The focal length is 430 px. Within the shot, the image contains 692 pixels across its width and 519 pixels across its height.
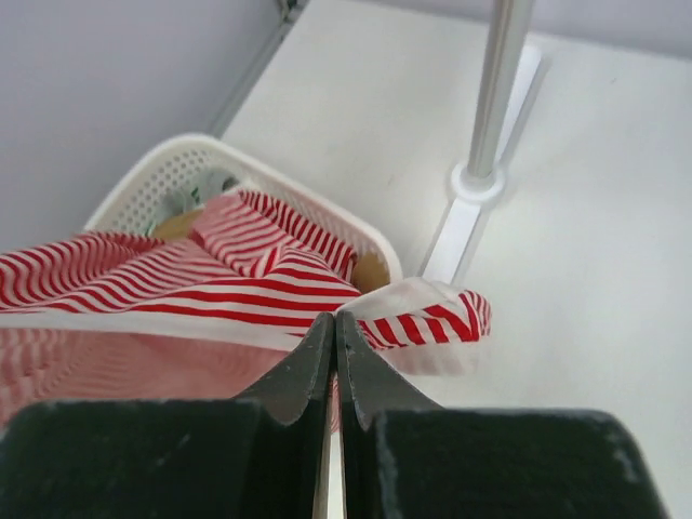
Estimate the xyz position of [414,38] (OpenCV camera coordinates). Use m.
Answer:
(0.092, -0.301, 0.564)

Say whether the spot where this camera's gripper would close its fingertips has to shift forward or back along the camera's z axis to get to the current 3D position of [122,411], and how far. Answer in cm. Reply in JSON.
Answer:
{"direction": "back", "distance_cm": 11.5}

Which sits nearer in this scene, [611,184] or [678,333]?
[678,333]

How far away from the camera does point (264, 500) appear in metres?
0.037

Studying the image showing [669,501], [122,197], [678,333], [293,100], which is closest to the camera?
[669,501]

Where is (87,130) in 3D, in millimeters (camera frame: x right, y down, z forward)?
(-307, -158, 497)

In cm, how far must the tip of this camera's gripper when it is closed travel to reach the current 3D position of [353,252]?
26.6

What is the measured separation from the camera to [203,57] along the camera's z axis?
0.597 m

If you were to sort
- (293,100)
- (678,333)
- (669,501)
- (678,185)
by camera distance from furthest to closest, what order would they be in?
(293,100) → (678,185) → (678,333) → (669,501)

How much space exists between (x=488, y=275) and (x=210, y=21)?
0.505 metres

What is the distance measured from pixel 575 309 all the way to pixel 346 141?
32.4 cm

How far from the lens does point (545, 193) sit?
45.1 cm

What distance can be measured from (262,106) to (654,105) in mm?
474

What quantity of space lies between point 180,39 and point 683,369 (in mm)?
672

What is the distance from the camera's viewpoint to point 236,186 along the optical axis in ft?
1.626

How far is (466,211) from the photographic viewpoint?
1.459ft

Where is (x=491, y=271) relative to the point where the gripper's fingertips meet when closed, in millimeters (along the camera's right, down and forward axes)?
(154, -11, 287)

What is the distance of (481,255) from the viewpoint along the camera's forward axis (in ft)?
1.458

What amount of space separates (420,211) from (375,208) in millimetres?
51

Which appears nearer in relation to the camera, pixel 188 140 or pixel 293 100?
pixel 188 140

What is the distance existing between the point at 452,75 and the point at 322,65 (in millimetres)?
180

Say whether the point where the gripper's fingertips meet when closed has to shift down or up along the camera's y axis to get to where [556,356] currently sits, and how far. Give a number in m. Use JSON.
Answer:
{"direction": "down", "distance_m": 0.067}

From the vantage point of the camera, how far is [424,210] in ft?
1.567

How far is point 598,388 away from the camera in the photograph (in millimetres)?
379

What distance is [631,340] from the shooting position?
1.264 feet

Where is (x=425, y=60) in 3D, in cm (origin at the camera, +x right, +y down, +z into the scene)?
(10.3, -26.4, 54.7)
